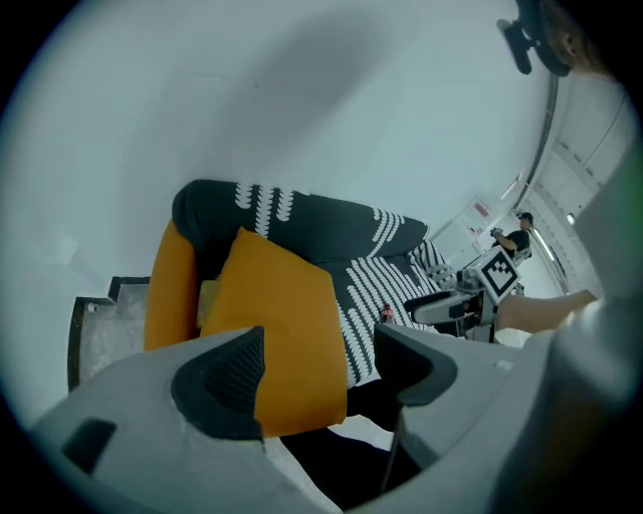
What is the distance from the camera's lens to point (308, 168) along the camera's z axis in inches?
17.79

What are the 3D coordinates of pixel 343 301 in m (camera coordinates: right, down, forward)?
(0.094, 0.205, 0.641)

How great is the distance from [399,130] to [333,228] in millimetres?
459

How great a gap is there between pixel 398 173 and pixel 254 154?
0.58m

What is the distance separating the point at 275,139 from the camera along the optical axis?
0.34 metres

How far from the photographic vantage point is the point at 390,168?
55.2 centimetres

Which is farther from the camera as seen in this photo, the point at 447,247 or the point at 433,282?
the point at 447,247

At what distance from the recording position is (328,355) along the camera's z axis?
1.103ft

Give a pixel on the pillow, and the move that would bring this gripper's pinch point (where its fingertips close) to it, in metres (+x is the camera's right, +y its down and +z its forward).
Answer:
(281, 321), offset (-0.101, 0.104, 0.223)

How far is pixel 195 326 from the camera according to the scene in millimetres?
307

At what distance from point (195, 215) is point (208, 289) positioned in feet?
0.74

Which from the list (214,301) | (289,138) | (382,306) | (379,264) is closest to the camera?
(214,301)

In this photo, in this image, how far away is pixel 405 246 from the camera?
42.04 inches

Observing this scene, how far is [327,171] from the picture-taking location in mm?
483

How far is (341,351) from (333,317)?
100 millimetres

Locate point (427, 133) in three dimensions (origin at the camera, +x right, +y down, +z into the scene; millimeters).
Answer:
(425, -491, 436)

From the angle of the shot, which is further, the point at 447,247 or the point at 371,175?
the point at 447,247

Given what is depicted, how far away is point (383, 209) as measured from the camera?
751mm
